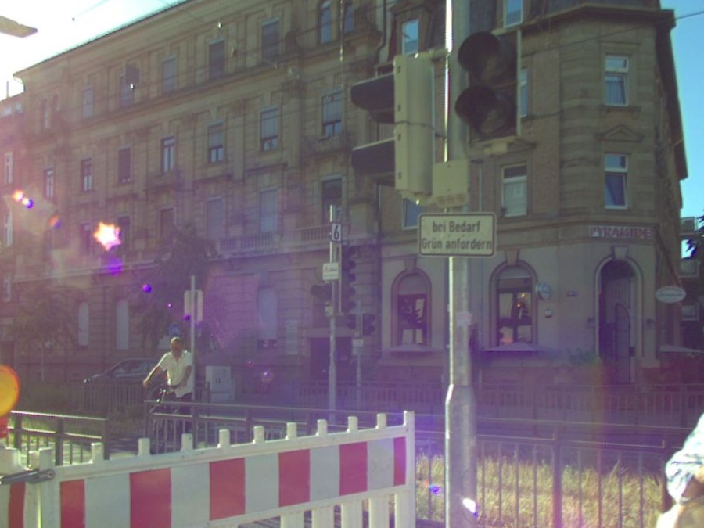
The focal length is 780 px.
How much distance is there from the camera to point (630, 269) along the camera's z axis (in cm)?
2903

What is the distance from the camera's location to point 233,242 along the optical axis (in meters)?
36.1

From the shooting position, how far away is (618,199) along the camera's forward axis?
1152 inches

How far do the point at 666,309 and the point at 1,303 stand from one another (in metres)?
37.3

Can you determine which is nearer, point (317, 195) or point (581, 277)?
point (581, 277)

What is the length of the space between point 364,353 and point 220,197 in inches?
432

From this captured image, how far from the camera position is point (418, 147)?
174 inches

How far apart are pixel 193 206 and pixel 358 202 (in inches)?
400

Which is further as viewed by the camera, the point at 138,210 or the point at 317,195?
the point at 138,210

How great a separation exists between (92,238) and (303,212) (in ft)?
48.2

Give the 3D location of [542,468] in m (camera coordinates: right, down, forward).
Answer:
(2.26, 2.40, 9.68)

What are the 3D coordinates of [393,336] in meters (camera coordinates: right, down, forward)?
(1.61, 2.86, 31.88)

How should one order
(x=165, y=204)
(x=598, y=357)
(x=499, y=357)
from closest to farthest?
1. (x=598, y=357)
2. (x=499, y=357)
3. (x=165, y=204)

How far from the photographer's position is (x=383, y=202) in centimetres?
3275

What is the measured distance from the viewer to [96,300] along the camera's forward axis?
41.6m

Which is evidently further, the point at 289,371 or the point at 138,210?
the point at 138,210

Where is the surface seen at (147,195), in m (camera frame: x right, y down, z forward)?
(-10.64, -3.55, 39.98)

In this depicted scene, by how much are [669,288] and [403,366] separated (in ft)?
31.8

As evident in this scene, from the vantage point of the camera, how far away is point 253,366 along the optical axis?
3548cm

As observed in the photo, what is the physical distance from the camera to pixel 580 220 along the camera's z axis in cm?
2829

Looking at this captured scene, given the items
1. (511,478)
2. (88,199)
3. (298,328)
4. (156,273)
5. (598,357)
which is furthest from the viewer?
(88,199)

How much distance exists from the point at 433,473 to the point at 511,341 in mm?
20382

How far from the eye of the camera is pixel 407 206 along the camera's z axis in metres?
32.7
